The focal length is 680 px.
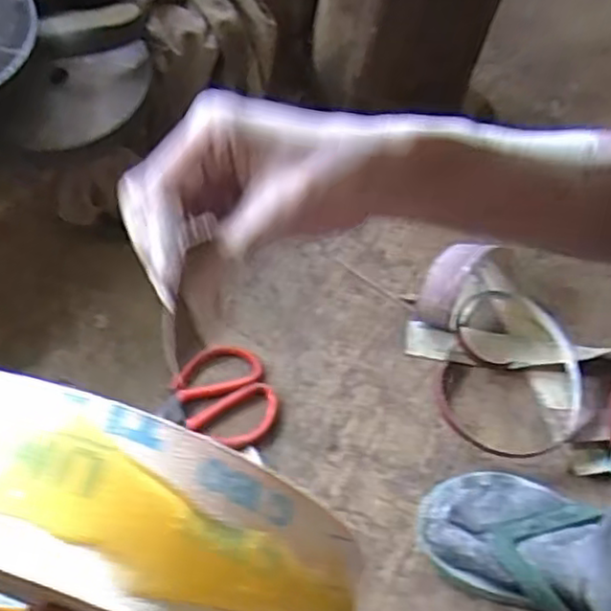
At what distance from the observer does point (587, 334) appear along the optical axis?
2.485 ft

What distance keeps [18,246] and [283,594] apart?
578mm

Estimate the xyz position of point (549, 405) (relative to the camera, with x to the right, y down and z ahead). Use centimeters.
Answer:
(23.9, 9.8, 70.3)

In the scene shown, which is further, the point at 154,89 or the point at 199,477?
the point at 154,89

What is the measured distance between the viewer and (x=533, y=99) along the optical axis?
95.5 cm

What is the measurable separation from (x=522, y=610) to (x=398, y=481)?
0.460ft

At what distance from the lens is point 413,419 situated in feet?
2.21

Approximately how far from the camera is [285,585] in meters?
0.17

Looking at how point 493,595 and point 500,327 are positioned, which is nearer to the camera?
point 493,595

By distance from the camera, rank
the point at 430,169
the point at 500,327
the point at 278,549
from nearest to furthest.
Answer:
the point at 278,549
the point at 430,169
the point at 500,327

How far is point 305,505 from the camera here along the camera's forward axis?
175 millimetres

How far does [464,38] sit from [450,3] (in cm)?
5.8

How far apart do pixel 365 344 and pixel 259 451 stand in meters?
0.16

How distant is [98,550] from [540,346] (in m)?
0.65

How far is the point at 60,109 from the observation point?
649 mm

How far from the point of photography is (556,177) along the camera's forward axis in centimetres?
36.8

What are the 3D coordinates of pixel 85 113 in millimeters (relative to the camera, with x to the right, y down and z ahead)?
(-219, -191, 647)

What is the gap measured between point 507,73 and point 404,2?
1.034ft

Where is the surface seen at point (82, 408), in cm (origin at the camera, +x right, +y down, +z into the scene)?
(-5.3, 2.5, 15.8)

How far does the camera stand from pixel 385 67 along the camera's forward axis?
794 mm

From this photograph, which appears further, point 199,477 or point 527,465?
point 527,465

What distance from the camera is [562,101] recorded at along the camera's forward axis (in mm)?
945

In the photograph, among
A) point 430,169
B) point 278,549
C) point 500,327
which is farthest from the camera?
point 500,327
